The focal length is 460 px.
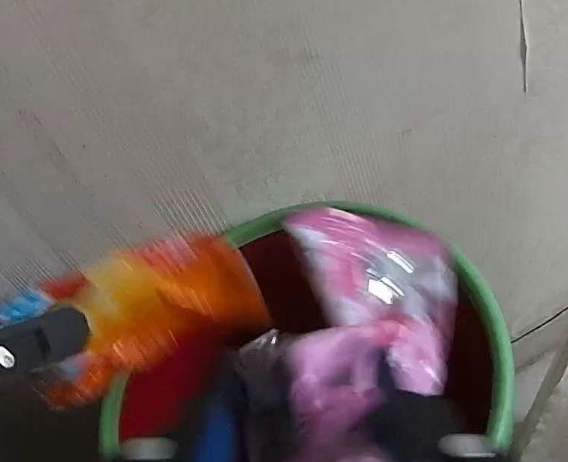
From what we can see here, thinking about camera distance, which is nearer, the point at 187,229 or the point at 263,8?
the point at 263,8

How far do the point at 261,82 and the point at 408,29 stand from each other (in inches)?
4.04

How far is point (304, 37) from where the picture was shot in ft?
0.864

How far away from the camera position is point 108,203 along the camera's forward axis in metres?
0.297

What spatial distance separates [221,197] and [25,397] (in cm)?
29.7

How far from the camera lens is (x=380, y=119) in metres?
0.314

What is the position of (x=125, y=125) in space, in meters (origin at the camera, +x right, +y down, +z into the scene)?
(-0.097, -0.065, 0.267)

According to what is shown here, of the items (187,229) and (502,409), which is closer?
(502,409)

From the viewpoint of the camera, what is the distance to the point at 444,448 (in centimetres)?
8.1

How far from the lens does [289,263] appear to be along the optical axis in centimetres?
33.8

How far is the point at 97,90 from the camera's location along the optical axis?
248 mm

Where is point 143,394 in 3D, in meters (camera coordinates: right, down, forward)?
(-0.097, 0.111, 0.293)

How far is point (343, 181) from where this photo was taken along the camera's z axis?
1.113 ft

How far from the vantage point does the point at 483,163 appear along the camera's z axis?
0.365 metres

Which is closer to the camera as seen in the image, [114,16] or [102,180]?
[114,16]

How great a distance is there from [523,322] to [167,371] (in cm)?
48.7

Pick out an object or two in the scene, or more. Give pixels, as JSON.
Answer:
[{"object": "pink wrapper", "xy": [349, 374]}]

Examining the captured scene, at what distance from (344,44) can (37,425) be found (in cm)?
47.5
